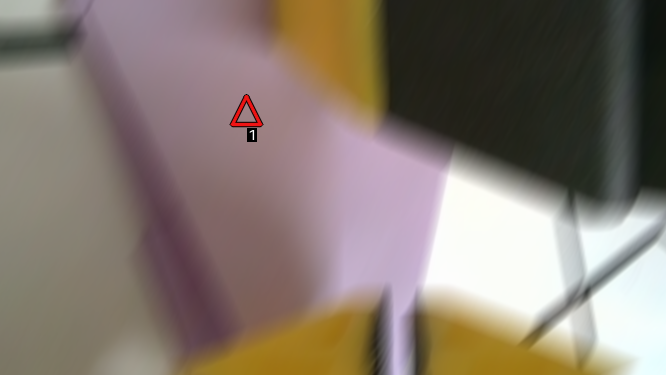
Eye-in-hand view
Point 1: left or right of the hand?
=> left
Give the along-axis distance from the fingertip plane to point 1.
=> 0.037 metres
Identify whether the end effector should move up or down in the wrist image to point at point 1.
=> up
